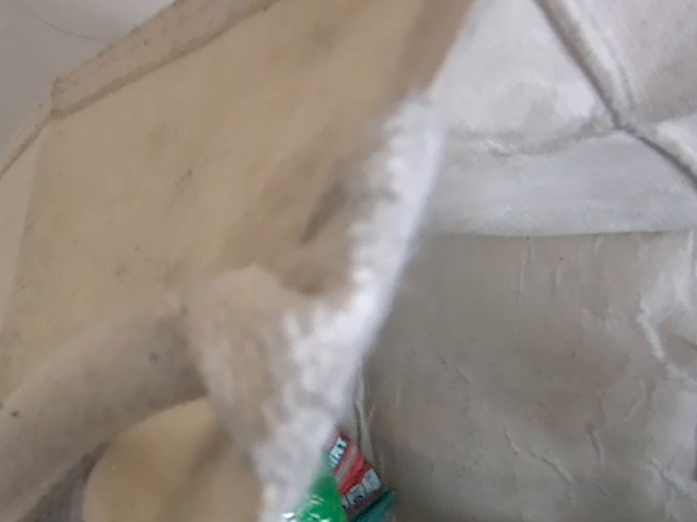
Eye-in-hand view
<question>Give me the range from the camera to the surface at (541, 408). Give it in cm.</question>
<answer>Depth: 26.9 centimeters.</answer>
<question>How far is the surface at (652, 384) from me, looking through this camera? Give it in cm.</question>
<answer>The depth is 24.8 centimeters.</answer>
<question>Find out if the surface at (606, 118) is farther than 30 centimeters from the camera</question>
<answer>No.</answer>
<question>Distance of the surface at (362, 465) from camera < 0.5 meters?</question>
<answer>Yes.</answer>
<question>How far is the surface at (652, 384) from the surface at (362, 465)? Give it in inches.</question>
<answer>Roughly 4.4 inches.</answer>
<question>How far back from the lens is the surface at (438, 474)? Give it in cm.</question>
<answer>29.5 centimeters from the camera.</answer>
